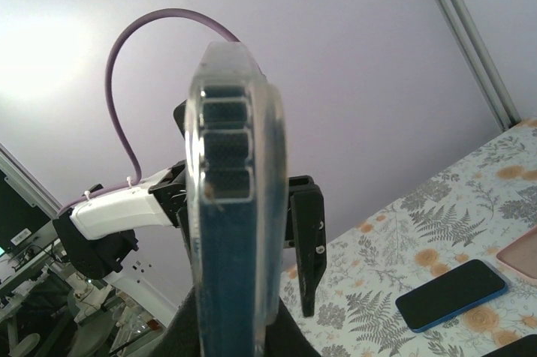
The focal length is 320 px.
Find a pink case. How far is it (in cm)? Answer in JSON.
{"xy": [522, 256], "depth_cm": 47.1}
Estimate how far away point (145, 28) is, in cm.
69.7
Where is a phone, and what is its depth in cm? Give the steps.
Position in the image: (469, 285)
Edge pixels: (403, 318), (495, 272)
Apparent span = √((495 − 403)² + (318 − 272)²) = 103 px
Physical span ≈ 14.7 cm
Distance from the camera = focal length × physical span / apparent span = 320 × 14.7 / 103 = 45.7 cm
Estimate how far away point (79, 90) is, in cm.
74.0
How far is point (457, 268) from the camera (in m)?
0.515
